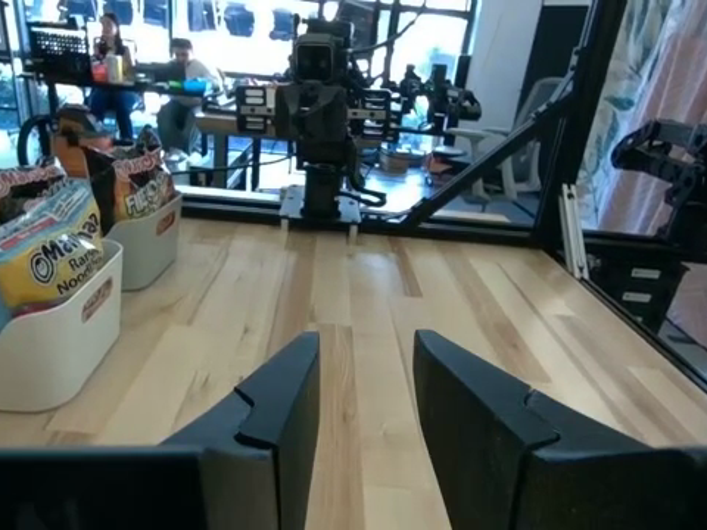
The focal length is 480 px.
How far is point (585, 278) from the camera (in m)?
0.663
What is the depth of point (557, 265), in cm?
70.7
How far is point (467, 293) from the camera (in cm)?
58.3
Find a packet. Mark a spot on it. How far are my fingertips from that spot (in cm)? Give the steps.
Where the fingertips would meet: pixel (364, 352), depth ≈ 11.0 cm
Packet: pixel (40, 258), depth ≈ 30.6 cm
Forward = object depth - fingertip depth = 30.6 - 11.0 = 19.6 cm
Right of the fingertips ≈ -19.1 cm
Down from the fingertips ≈ -2.6 cm
Straight-line distance = √(forward² + right² + down²) = √(19.6² + (-19.1)² + (-2.6)²) = 27.5 cm
